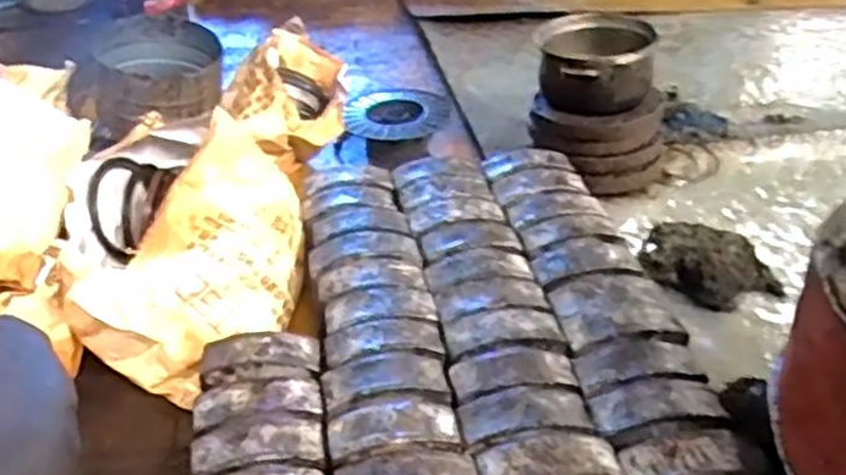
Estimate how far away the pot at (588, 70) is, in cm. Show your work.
Endpoints: (534, 38), (658, 38)
True span ≈ 22.4 cm
Span in the image = 658 − 534 = 124 px
Focal length ≈ 800 px
Depth = focal length × true span / span in the image = 800 × 22.4 / 124 = 144.5 cm
